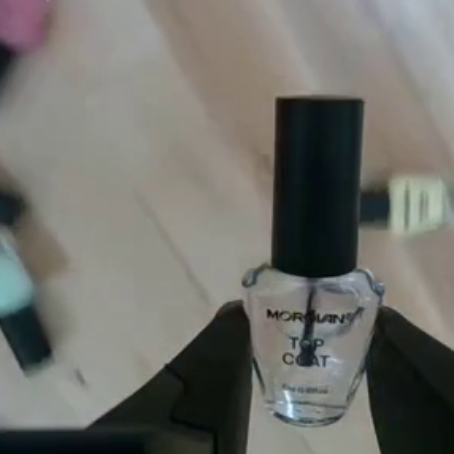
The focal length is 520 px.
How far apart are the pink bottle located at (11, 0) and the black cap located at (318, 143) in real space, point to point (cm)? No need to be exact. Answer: It comes to 16 centimeters.
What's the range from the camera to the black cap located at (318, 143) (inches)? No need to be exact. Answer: It's 3 inches away.
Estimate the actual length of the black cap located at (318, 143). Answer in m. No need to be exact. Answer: close to 0.03 meters
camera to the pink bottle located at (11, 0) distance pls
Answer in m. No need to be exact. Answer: It's about 0.19 meters away.
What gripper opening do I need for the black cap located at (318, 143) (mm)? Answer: 15 millimeters
